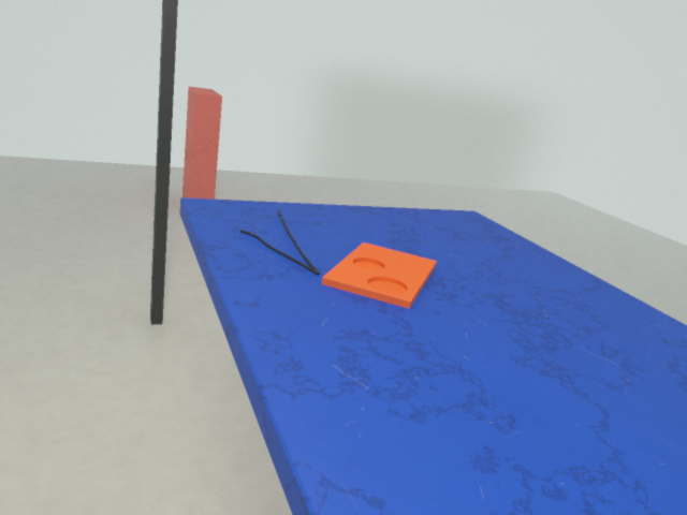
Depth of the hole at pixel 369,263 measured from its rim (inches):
0.2
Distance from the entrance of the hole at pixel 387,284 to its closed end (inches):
0.2
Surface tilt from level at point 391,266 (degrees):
0
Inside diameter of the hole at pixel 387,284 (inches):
1.8
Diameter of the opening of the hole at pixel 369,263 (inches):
1.6
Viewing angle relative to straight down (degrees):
70
